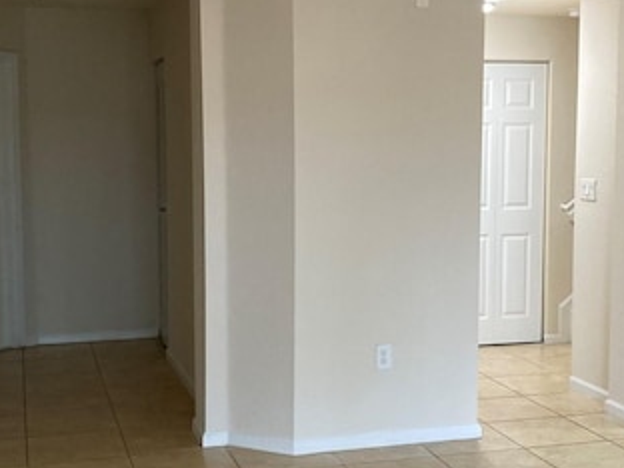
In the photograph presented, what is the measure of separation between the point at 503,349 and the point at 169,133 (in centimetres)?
267

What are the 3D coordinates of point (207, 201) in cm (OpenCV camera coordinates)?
(-47, -15, 439)

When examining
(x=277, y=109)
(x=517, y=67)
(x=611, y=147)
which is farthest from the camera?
(x=517, y=67)

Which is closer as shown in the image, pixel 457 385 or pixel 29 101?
pixel 457 385

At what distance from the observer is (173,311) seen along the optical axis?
6087 millimetres

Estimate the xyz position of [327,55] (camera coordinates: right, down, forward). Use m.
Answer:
(0.07, -0.77, 4.22)

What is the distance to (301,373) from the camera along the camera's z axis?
14.2 ft

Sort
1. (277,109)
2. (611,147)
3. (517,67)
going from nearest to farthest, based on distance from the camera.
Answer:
(277,109) < (611,147) < (517,67)

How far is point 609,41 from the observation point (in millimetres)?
5004

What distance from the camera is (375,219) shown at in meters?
4.37

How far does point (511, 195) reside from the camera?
22.0ft

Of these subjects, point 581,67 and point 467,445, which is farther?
point 581,67

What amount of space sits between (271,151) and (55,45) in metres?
3.06

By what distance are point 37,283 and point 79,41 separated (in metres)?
1.70

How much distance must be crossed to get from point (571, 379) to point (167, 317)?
2.65 metres

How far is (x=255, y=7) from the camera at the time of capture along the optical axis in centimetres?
424

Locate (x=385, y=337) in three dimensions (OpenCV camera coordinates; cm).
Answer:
(33, 47, 444)

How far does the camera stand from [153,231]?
7093 millimetres

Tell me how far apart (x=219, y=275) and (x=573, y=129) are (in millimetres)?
3351

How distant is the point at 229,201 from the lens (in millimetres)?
4402

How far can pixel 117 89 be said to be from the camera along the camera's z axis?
6.90 m

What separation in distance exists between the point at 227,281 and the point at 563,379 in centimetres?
239

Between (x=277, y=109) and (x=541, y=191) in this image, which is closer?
(x=277, y=109)
